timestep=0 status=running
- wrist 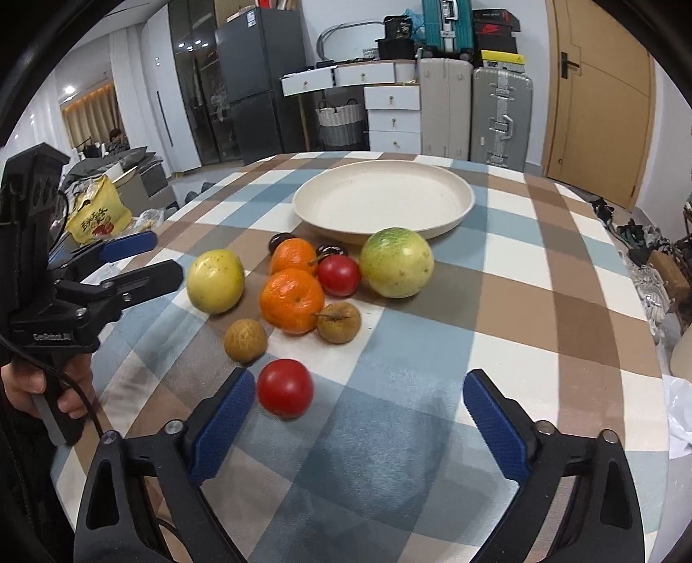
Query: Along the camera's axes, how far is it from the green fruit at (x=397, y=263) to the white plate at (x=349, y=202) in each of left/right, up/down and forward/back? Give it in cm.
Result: 4.1 left / 11.1 up / 16.7 forward
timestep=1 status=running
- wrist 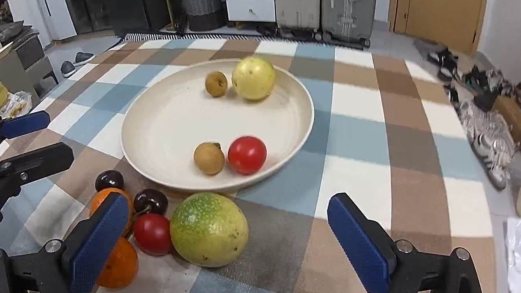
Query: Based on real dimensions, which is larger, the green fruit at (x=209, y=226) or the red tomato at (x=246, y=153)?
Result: green fruit
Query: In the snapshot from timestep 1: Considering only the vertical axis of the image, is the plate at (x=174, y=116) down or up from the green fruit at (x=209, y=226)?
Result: up
